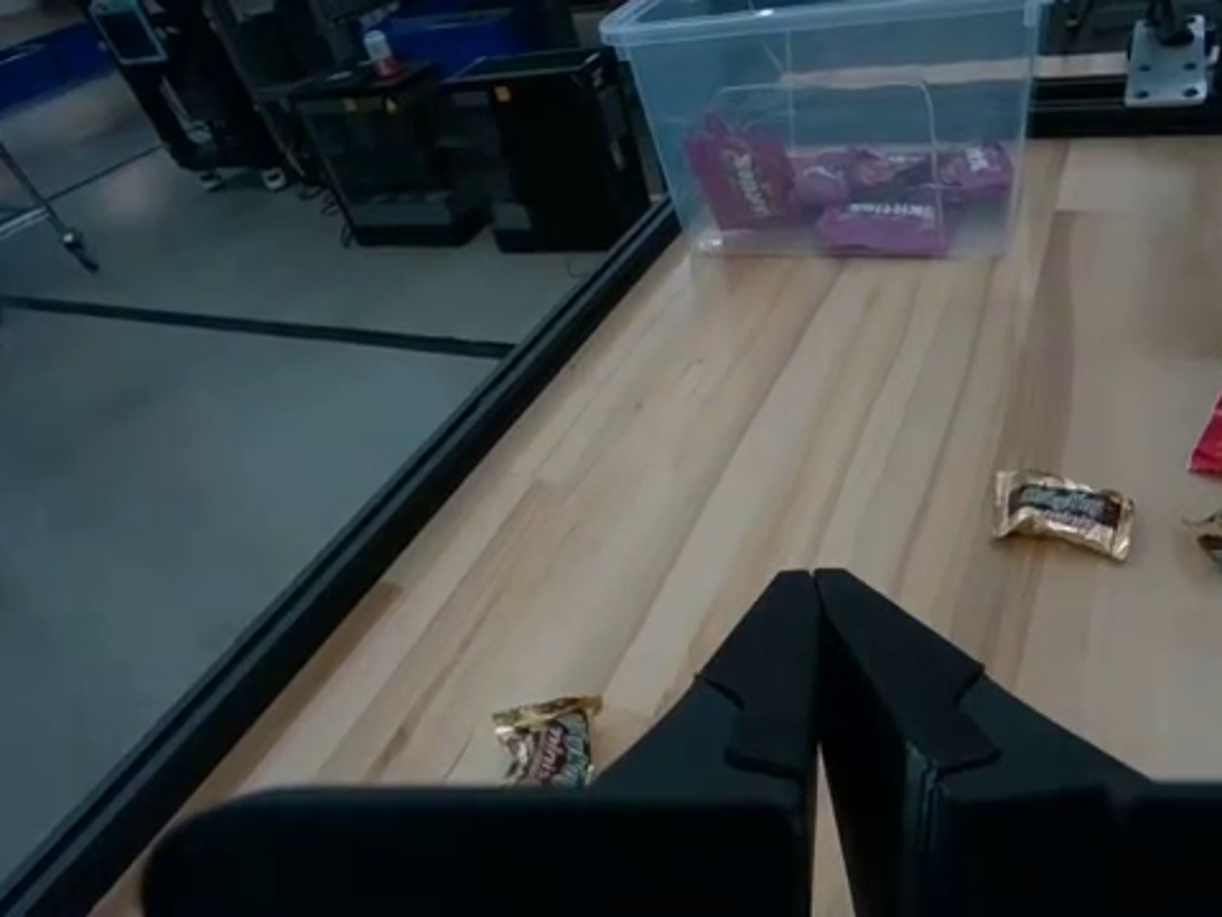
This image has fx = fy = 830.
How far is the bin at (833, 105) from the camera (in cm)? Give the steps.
Actual size ≈ 21.8 cm
Edge pixels: (650, 128), (1024, 128)
Size in pixels = 1024 − 650 = 374 px
Depth = focal length × actual size ÷ size in pixels = 830 × 21.8 ÷ 374 = 48.4 cm
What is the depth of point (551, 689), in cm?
31.1
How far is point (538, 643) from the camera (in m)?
0.329
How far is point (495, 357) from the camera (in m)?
2.204
